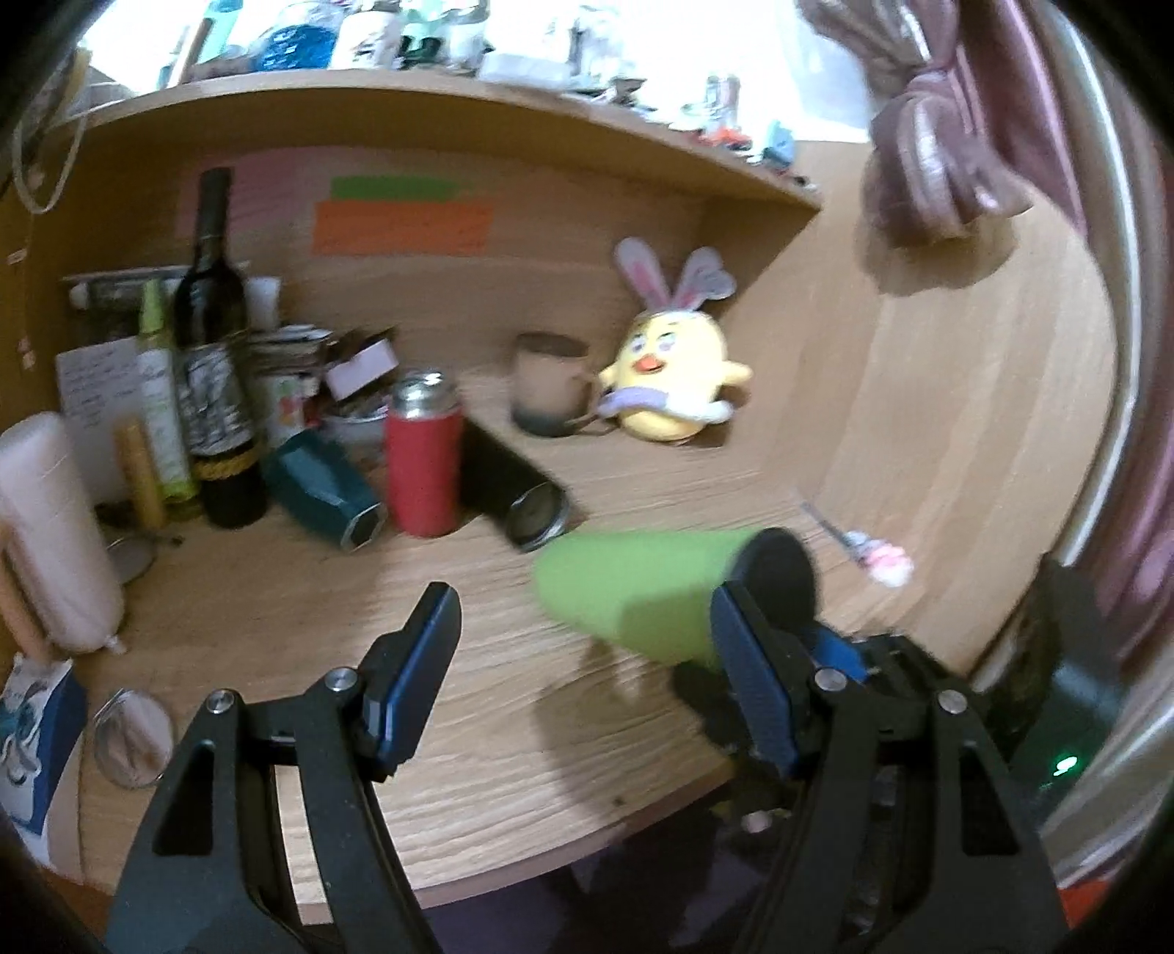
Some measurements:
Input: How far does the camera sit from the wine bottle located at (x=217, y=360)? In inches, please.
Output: About 9 inches.
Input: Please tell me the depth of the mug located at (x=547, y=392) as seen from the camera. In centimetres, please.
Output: About 53 centimetres.
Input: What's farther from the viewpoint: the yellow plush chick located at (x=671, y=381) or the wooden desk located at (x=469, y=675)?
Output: The yellow plush chick.
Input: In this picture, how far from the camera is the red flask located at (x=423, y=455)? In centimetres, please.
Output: About 31 centimetres.
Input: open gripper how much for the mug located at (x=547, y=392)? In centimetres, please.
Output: About 10 centimetres.
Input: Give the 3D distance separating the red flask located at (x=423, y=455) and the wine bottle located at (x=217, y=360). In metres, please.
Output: About 0.18 metres.
